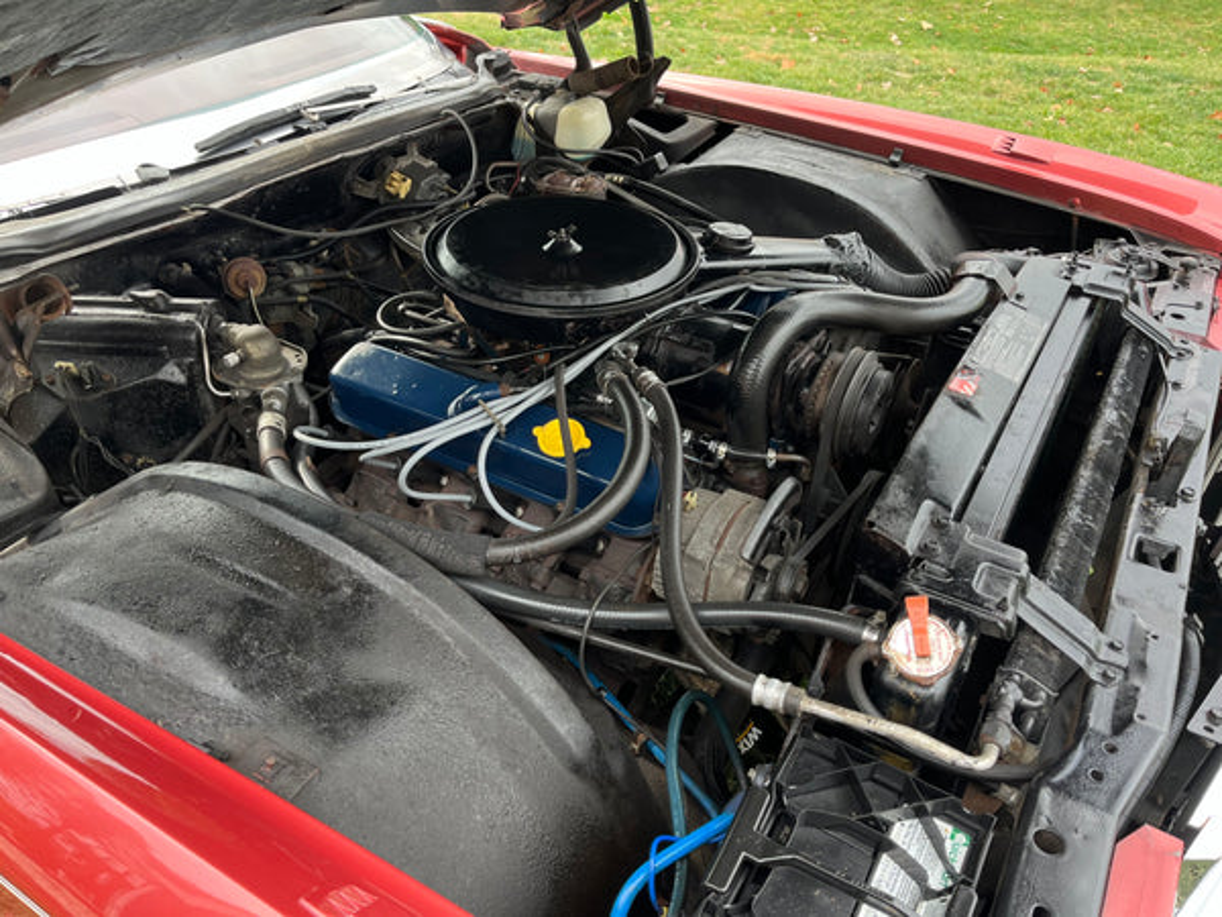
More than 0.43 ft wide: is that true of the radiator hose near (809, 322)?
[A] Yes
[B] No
[B] No
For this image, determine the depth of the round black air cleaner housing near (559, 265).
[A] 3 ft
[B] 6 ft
[B] 6 ft
